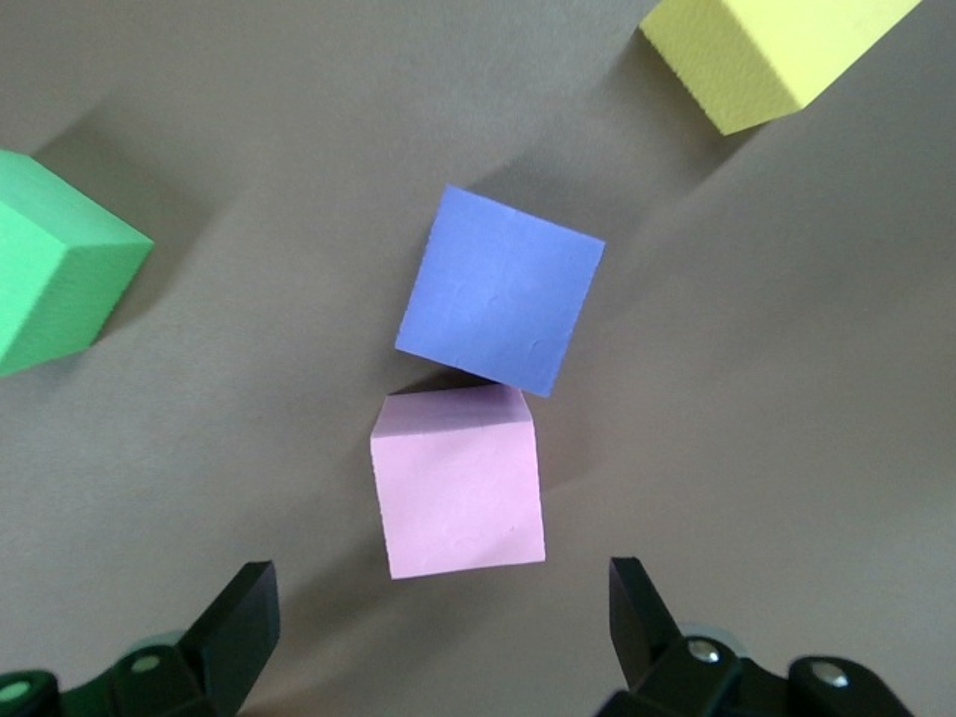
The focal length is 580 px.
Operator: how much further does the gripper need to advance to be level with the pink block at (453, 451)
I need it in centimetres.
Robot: 4.7 cm
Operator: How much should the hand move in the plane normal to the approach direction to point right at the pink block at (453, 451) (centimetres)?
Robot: 0.1 cm right and 2.2 cm up
